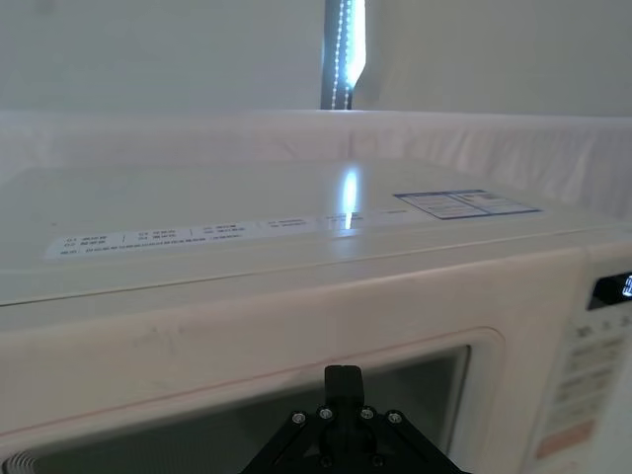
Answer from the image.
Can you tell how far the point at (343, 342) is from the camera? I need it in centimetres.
Its depth is about 18.2 centimeters.
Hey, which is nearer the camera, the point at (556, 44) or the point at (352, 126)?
Looks like the point at (352, 126).
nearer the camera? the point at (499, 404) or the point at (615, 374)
The point at (499, 404), by the look of it.
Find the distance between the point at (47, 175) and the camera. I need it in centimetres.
Approximately 36.3 centimeters.
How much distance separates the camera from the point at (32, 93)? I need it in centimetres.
That's 56.1 centimeters.
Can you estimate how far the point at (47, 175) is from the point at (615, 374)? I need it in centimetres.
I'd say 50.7 centimeters.
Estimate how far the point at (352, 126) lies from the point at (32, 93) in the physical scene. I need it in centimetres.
Estimated: 46.5 centimeters.
